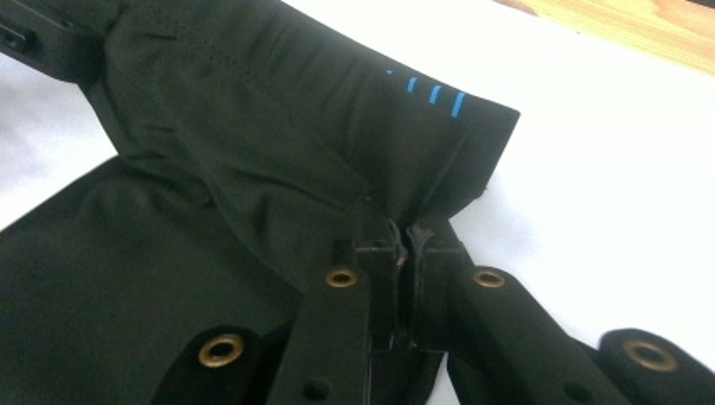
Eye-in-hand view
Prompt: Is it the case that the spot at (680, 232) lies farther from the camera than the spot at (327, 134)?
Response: Yes

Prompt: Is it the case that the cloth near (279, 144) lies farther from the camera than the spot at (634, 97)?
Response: No

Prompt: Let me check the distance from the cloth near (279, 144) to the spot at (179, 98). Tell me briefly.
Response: Somewhere around 56 millimetres.

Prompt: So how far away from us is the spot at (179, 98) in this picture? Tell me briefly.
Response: That's 161 millimetres.

